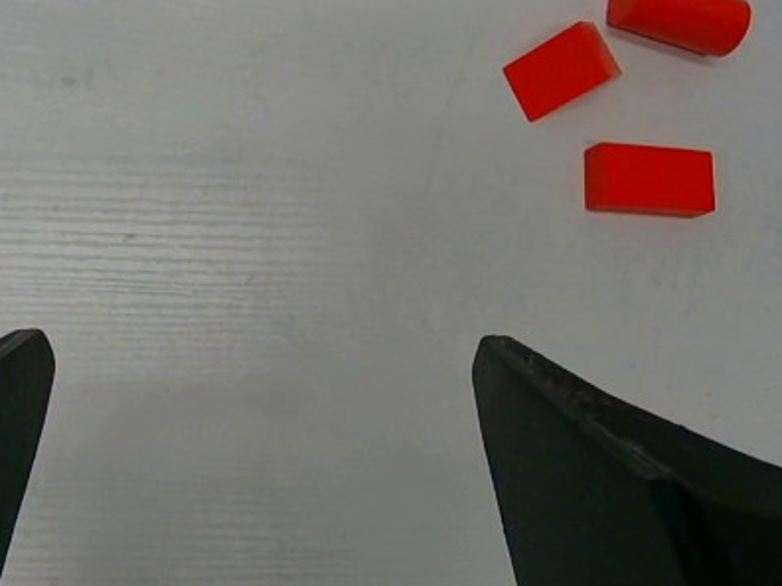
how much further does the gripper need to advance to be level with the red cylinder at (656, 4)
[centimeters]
about 18.7 cm
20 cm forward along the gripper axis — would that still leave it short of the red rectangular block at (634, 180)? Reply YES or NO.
NO
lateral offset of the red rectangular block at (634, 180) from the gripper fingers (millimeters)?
right 139 mm
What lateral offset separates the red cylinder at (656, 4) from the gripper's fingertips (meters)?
right 0.148 m
